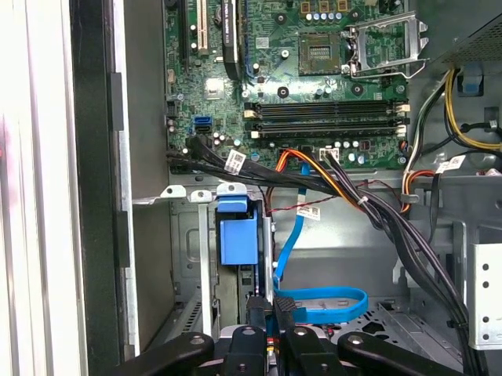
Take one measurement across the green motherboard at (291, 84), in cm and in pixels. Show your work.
Physical size ≈ 24.6 cm
Edge pixels: (165, 84), (405, 84)
Size in pixels = 405 − 165 = 240 px
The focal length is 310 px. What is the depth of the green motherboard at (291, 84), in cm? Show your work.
Depth = focal length × physical size ÷ size in pixels = 310 × 24.6 ÷ 240 = 31.8 cm
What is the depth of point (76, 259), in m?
0.349
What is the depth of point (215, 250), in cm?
19.1
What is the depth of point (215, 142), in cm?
31.2
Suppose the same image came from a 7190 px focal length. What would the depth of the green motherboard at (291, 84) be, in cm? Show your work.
Depth = focal length × physical size ÷ size in pixels = 7190 × 24.6 ÷ 240 = 737.0 cm
